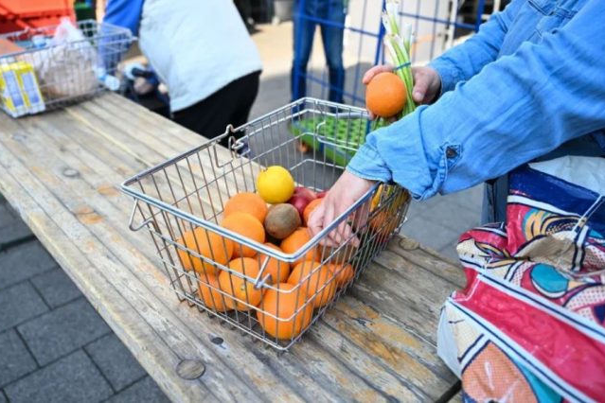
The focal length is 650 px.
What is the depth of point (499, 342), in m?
0.79
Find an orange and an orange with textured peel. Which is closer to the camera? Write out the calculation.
Orange: at (285, 311), depth ≈ 90.2 cm
Orange with textured peel: at (385, 95), depth ≈ 103.8 cm
Compare the depths: 90.2 < 103.8
Closer to the camera: orange
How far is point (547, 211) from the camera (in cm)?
85.3
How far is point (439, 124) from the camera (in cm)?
86.4
